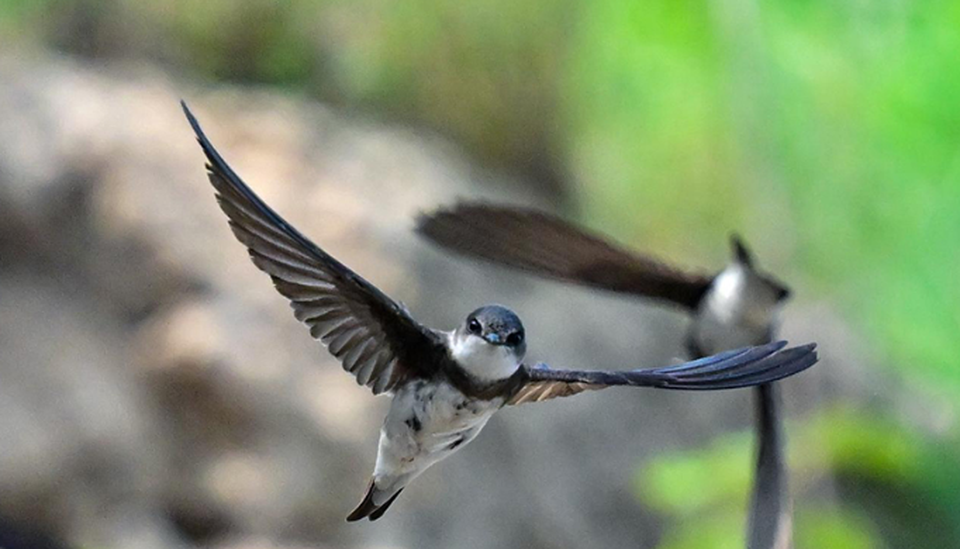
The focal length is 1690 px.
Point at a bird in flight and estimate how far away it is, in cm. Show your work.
Location: (435, 358)
Opposite edges: (238, 240), (812, 363)
Size in the image = sqrt((812 - 238)**2 + (363 - 240)**2) = 587 px
Real size ~ 18.5 cm
Depth = focal length * real size / size in the image = 1690 * 18.5 / 587 = 53.3 cm
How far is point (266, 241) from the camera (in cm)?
49.4
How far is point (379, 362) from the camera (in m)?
0.56
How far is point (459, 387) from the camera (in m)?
0.54
